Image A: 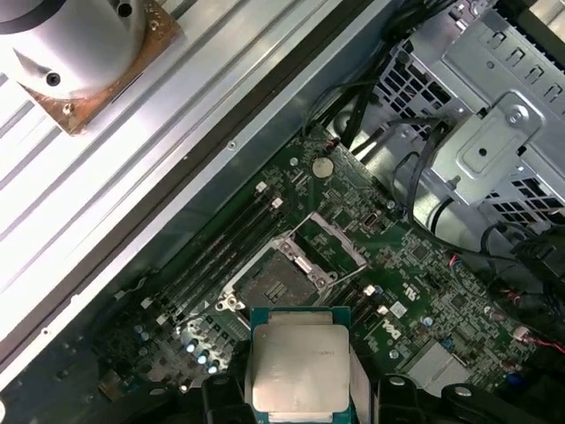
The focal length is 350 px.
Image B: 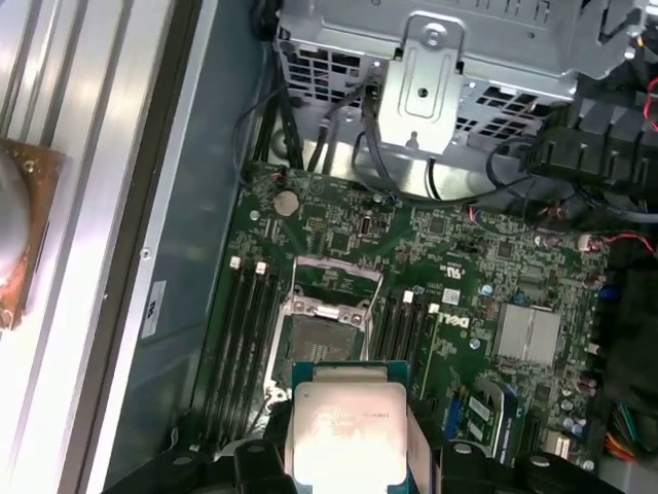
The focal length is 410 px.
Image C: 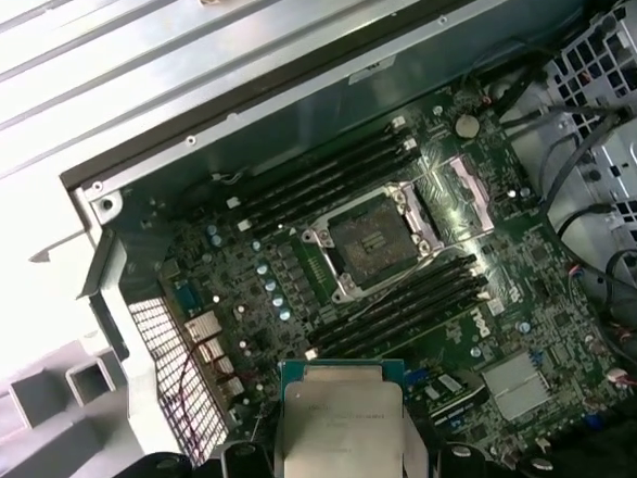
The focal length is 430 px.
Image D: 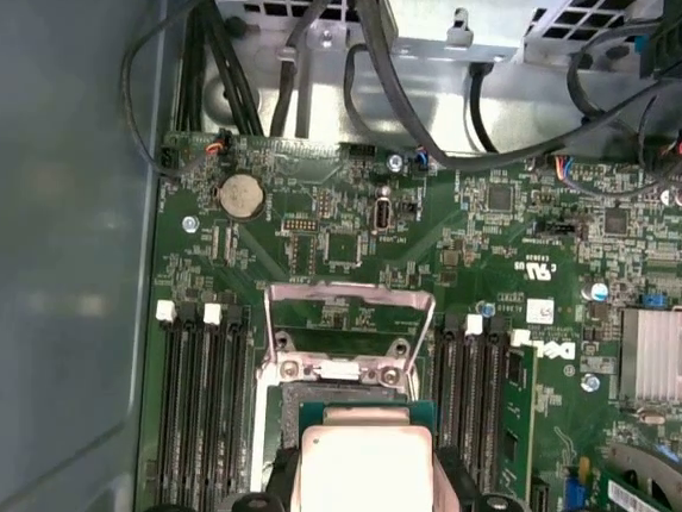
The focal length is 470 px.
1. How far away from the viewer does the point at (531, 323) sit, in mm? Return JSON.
{"value_mm": 225}
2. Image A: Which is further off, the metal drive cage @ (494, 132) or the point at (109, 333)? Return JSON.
{"value": "point at (109, 333)"}
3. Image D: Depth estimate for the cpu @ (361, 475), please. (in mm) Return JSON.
{"value_mm": 147}
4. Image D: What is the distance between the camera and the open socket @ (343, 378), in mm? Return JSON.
{"value_mm": 206}
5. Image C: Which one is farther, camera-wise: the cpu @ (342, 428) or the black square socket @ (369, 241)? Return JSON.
{"value": "black square socket"}
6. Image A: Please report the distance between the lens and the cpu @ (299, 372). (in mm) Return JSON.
{"value_mm": 151}
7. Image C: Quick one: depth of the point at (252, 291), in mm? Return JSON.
{"value_mm": 351}
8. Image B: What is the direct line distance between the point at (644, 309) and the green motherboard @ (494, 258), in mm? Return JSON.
{"value_mm": 104}
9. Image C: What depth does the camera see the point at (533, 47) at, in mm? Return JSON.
{"value_mm": 352}
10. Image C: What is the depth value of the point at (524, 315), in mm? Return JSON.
{"value_mm": 358}
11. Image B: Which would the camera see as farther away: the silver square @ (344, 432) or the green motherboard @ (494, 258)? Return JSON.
{"value": "green motherboard"}
